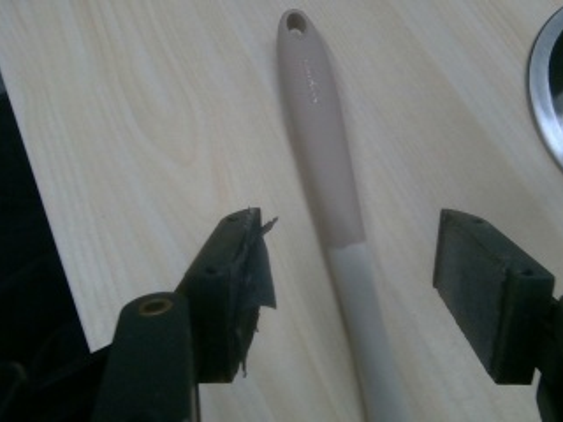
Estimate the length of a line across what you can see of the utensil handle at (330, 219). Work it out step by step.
Real span ~ 2.0 cm
Edge pixels: (313, 223), (360, 213)
Apparent span = sqrt((360 - 313)**2 + (223 - 213)**2) = 48 px
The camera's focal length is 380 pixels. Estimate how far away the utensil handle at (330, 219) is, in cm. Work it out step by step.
Depth = focal length * real span / apparent span = 380 * 2.0 / 48 = 15.8 cm
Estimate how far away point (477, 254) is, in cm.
8.2
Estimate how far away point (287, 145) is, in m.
0.172
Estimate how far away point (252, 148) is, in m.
0.171
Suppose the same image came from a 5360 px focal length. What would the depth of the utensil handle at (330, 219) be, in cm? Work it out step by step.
Depth = focal length * real span / apparent span = 5360 * 2.0 / 48 = 223.3 cm
